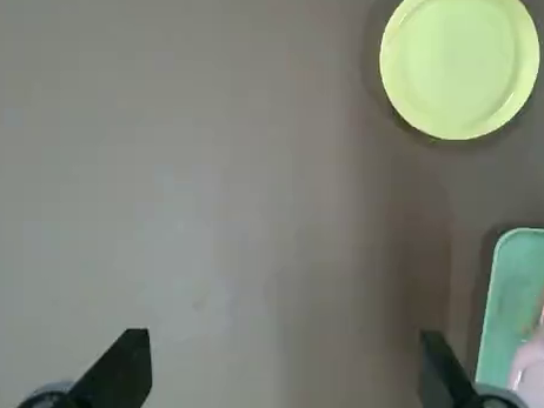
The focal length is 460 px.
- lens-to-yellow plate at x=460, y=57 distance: 51.5 centimetres
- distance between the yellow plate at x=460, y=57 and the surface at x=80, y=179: 48.0 centimetres
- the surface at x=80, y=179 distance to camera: 57.6 centimetres
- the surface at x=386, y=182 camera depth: 54.9 centimetres
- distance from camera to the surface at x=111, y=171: 57.2 centimetres
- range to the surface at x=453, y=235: 55.2 centimetres
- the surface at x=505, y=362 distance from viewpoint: 56.9 centimetres
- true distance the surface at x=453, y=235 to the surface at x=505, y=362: 18.3 centimetres
